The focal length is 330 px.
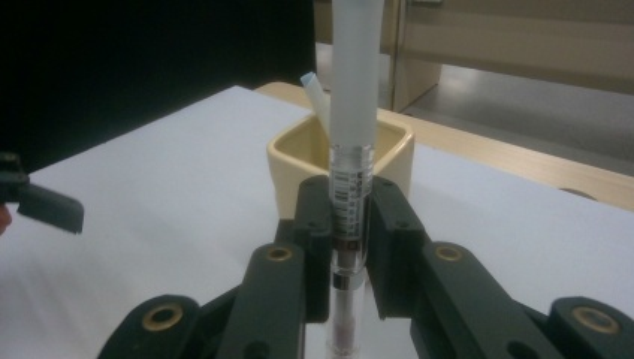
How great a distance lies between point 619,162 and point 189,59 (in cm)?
181.0

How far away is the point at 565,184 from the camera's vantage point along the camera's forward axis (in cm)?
36.3

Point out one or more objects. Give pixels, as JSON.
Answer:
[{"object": "cup", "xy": [295, 177]}]

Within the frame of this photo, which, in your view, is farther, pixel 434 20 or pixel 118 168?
pixel 434 20

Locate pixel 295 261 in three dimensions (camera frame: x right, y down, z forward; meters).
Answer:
(-0.004, 0.017, 0.067)

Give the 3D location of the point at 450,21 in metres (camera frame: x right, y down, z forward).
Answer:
(0.599, -0.705, 1.429)

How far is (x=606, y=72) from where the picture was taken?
4.014 feet

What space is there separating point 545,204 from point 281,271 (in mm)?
339

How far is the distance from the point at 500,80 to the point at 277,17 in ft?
5.550

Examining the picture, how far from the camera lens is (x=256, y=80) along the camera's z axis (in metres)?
1.226

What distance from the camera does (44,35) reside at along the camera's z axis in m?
0.664

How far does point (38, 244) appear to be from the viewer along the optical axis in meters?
0.318

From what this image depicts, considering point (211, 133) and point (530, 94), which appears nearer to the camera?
point (211, 133)

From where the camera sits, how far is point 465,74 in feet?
7.567

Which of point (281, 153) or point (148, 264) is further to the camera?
point (148, 264)

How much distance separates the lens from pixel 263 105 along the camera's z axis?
53.9 cm

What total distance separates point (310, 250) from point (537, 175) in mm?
403

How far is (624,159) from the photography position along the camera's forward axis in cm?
144.8
